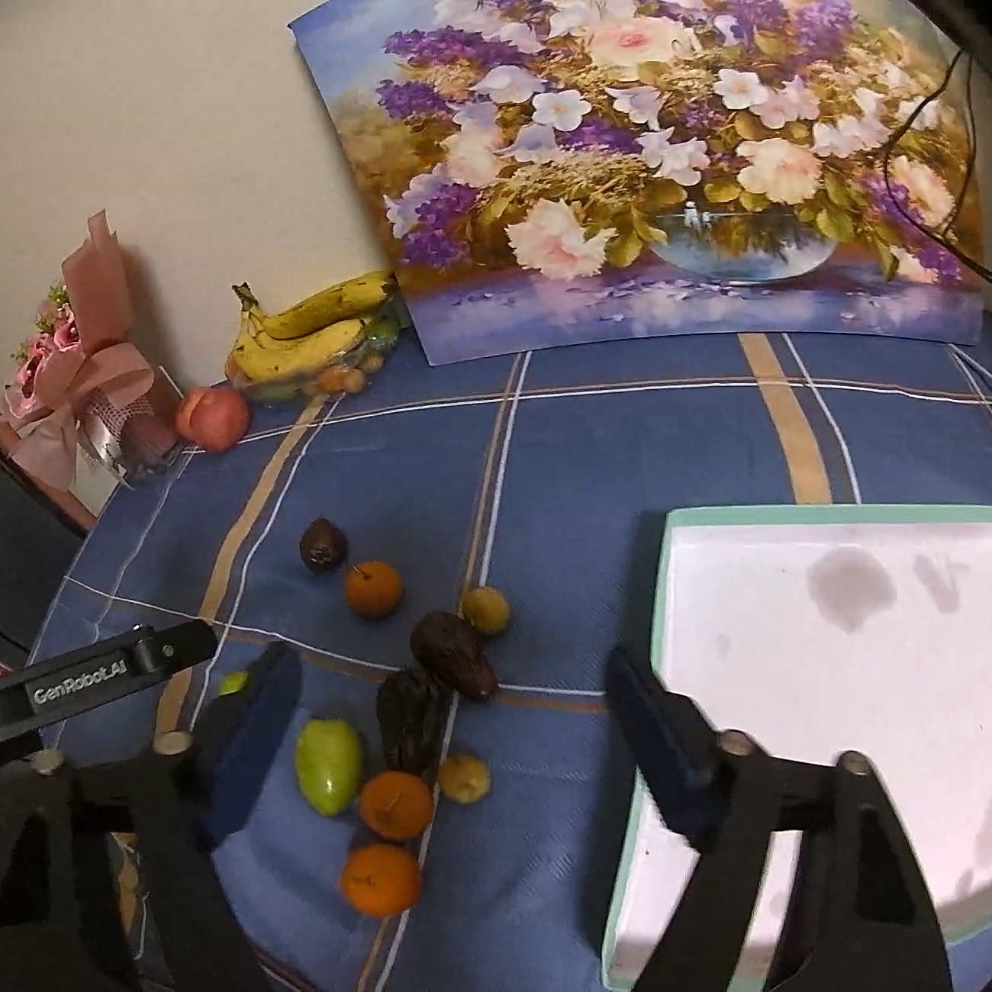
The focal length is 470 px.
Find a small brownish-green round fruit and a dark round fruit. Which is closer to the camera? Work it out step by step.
Small brownish-green round fruit: at (482, 604), depth ≈ 24.7 cm
Dark round fruit: at (321, 545), depth ≈ 31.6 cm
Comparison: 24.7 < 31.6
Closer to the camera: small brownish-green round fruit
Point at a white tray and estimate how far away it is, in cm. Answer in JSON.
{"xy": [787, 639], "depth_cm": 18.5}
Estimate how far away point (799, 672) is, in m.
0.173
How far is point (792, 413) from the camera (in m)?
0.252
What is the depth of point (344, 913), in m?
0.180
